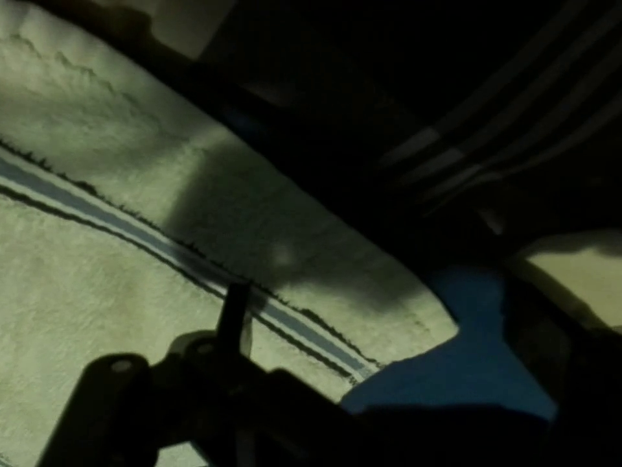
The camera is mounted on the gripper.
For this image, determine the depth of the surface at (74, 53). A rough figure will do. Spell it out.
One hundred ten millimetres
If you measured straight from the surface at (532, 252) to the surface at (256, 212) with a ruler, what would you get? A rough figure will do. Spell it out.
Ninety-one millimetres
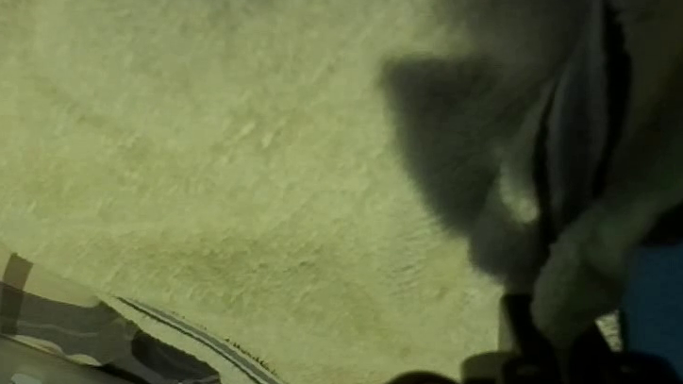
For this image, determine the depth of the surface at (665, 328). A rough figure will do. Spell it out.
One hundred eighty-three millimetres
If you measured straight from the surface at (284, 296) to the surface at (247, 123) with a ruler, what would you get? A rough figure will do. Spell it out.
Sixty-seven millimetres
